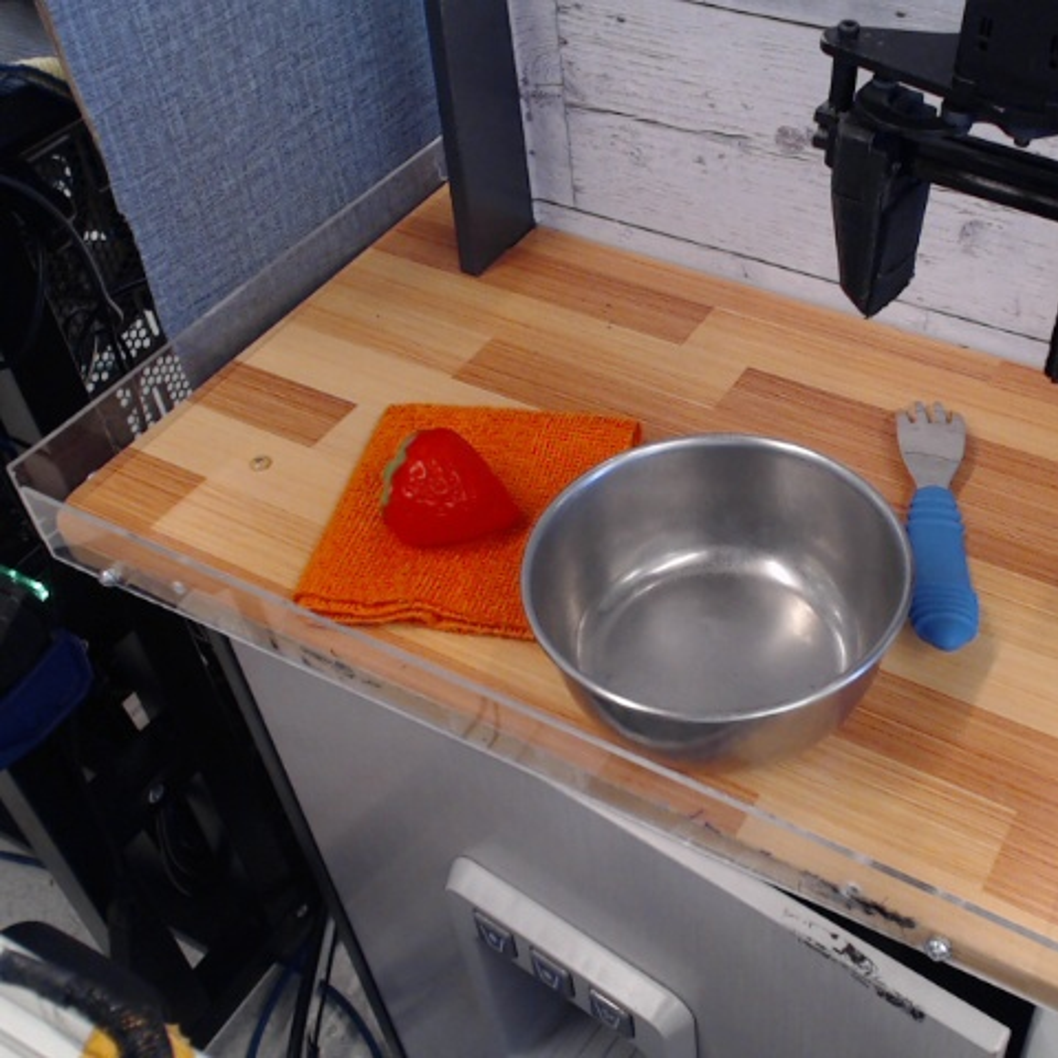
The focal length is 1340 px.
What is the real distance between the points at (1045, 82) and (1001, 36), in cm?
1.4
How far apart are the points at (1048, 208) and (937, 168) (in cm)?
2.9
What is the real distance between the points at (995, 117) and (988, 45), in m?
0.015
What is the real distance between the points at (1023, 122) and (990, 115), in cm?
0.7
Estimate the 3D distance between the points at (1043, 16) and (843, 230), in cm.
7.4
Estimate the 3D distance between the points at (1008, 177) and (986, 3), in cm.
4.2
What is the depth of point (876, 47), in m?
0.316
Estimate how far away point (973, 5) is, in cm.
28.8
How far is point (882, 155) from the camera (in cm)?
31.8
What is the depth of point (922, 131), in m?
0.325
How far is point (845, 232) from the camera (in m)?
0.337
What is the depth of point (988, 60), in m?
0.293
